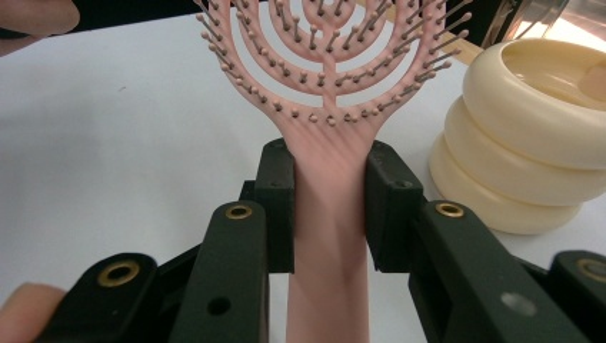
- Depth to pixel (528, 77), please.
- Pixel (528, 77) sits about 21.3 cm away.
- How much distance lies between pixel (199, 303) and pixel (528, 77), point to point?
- roughly 25.3 cm
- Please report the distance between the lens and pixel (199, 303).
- Estimated at 4.9 cm.
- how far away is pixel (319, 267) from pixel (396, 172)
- Just about 3.6 cm.
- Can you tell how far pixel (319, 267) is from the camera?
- Approximately 9.2 cm.
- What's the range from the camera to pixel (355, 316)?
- Approximately 9.5 cm.
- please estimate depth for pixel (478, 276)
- Approximately 5.4 cm.
